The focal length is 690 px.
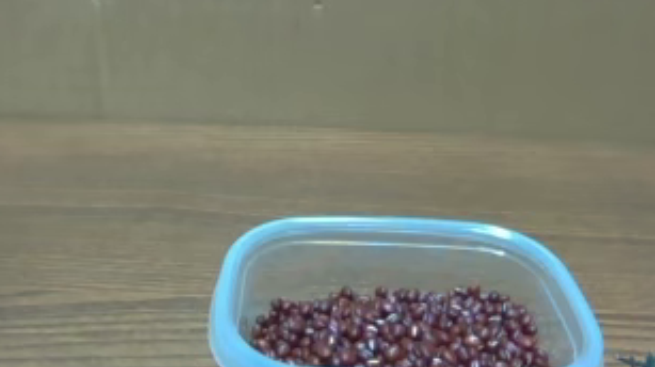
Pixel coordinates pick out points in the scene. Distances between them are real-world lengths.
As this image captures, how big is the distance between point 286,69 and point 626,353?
35.8cm

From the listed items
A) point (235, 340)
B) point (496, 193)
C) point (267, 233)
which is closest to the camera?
point (235, 340)

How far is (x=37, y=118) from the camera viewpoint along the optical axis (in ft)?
2.043

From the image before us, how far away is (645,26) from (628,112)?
0.079 metres

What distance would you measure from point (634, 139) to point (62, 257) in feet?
1.670

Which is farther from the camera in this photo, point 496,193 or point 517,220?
point 496,193

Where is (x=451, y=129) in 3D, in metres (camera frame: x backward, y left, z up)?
(-0.644, -0.113, 0.051)

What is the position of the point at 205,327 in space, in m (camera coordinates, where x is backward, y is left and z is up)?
(-0.384, 0.068, -0.079)

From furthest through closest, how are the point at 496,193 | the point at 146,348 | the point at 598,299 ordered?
the point at 496,193, the point at 598,299, the point at 146,348

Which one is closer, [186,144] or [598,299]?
[598,299]

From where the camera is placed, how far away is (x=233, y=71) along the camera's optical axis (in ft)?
2.013

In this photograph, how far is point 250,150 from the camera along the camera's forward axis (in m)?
0.587

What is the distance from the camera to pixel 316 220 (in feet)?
1.147

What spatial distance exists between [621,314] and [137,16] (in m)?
0.439

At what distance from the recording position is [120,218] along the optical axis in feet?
1.565

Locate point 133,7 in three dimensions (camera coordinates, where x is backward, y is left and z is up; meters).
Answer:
(-0.585, 0.169, 0.153)

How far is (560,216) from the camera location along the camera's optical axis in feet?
1.698

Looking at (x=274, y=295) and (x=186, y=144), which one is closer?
(x=274, y=295)

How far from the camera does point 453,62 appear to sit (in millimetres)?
615

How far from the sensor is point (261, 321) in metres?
0.339

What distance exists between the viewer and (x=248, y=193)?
20.41 inches

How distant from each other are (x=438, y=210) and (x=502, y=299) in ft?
0.564

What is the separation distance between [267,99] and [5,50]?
0.784ft
